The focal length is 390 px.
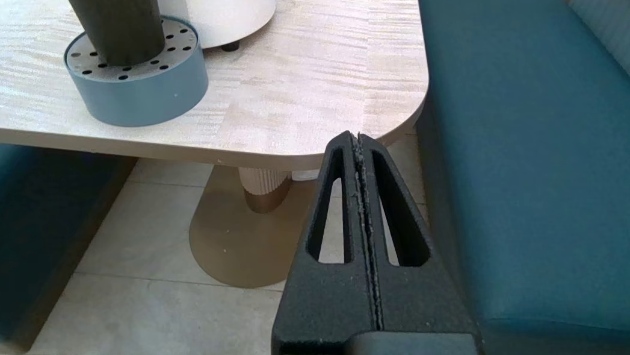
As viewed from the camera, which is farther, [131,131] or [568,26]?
[568,26]

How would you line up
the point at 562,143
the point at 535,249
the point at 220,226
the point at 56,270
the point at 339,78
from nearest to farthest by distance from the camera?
the point at 339,78
the point at 535,249
the point at 562,143
the point at 56,270
the point at 220,226

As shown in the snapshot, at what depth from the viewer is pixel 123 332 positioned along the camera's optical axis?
37.22 inches

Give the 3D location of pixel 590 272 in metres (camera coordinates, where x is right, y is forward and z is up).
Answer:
(0.426, 0.593, -0.147)

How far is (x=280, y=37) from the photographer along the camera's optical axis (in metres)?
0.48

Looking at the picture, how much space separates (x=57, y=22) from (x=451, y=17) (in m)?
1.03

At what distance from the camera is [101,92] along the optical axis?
0.33 meters

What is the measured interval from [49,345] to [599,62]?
1.53 m

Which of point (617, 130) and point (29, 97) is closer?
point (29, 97)

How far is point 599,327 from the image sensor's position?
1.812 feet

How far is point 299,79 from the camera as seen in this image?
16.53 inches

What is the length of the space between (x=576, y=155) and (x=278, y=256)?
73.7cm

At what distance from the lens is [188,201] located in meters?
1.20

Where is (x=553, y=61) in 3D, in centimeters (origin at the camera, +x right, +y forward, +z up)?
(61.9, 98.0, 30.0)

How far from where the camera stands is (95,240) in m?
1.12

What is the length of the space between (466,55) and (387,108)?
75.2cm

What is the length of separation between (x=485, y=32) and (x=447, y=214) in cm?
62.4

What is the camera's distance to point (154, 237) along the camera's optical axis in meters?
1.12

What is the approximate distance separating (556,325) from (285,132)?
0.50 meters

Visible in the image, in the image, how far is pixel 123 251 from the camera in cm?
109.1

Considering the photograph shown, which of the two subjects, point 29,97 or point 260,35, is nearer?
point 29,97

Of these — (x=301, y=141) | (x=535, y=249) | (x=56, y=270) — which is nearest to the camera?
(x=301, y=141)

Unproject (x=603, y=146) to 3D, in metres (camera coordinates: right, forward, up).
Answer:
(0.590, 0.775, 0.064)
